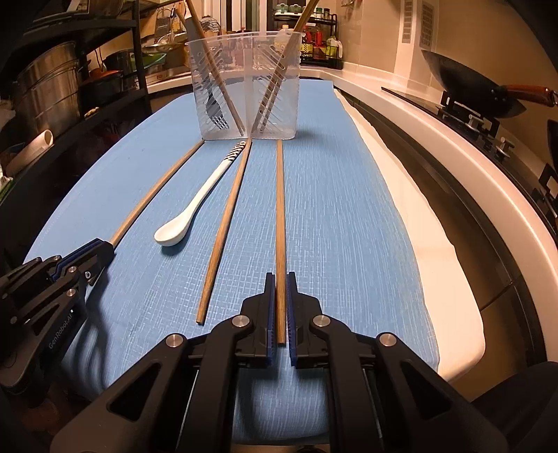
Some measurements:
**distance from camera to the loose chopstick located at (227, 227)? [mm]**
163 millimetres

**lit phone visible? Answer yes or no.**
no

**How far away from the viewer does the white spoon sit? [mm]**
162 millimetres

